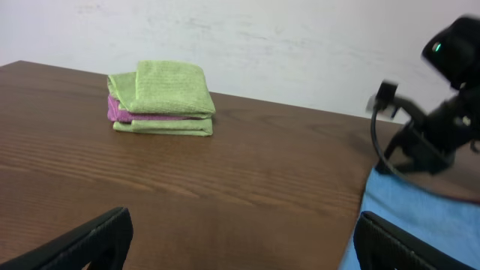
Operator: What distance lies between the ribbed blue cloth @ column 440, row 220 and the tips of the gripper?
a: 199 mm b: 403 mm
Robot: b
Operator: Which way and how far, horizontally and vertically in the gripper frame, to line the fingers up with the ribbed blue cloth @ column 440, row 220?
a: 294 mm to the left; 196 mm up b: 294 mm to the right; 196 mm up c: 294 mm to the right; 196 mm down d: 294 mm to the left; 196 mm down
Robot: c
